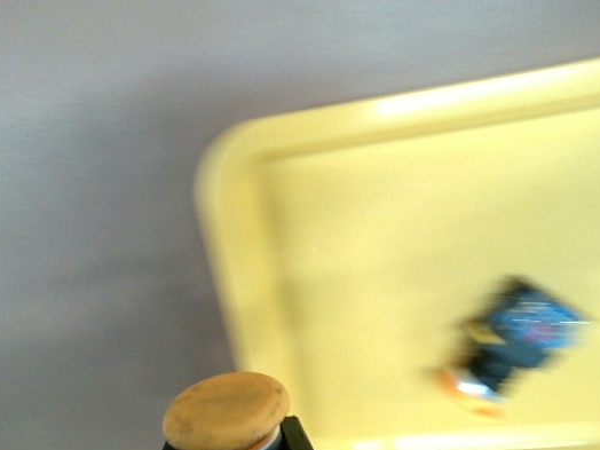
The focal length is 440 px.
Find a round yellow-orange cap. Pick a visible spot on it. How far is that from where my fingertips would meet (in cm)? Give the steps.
Where the fingertips would meet: at (240, 438), depth ≈ 16.4 cm
Round yellow-orange cap: at (227, 413), depth ≈ 12.6 cm
Ahead = object depth − fingertip depth = 12.6 − 16.4 = -3.8 cm
Right of the fingertips ≈ -0.1 cm
Down from the fingertips ≈ -2.1 cm
Total distance = √(ahead² + right² + down²) = √((-3.8)² + (-0.1)² + (-2.1)²) = 4.3 cm
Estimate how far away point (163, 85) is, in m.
0.22
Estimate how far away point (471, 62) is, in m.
0.21
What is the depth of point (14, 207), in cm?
25.8
